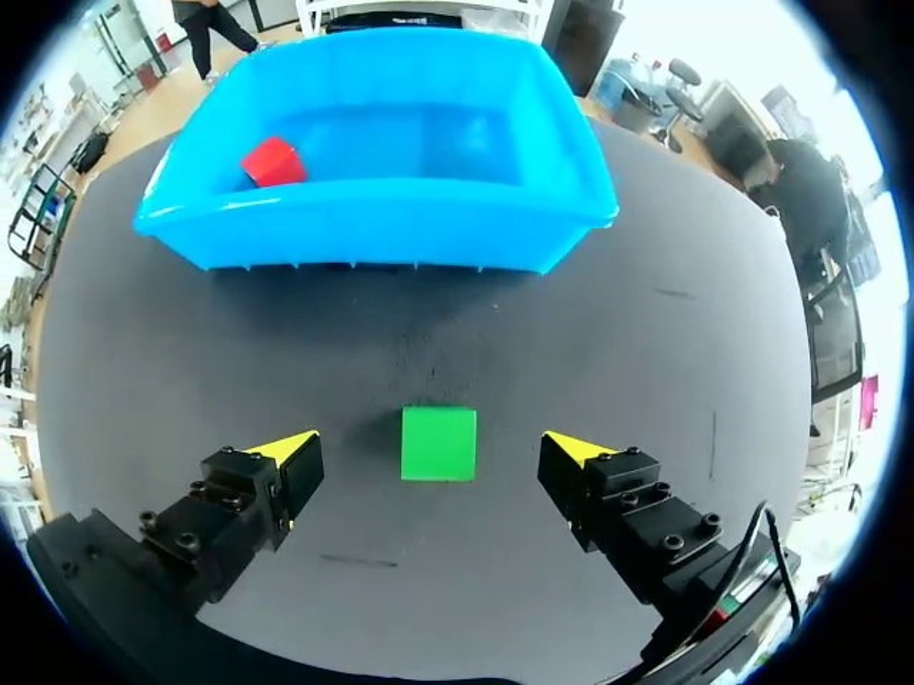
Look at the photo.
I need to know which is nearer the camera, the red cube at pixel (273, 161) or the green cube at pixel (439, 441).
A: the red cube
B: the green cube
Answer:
B
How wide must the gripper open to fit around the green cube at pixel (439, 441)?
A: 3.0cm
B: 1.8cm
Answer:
A
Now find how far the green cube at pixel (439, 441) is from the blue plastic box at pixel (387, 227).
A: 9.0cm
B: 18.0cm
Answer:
A
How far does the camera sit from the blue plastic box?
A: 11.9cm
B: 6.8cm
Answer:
A
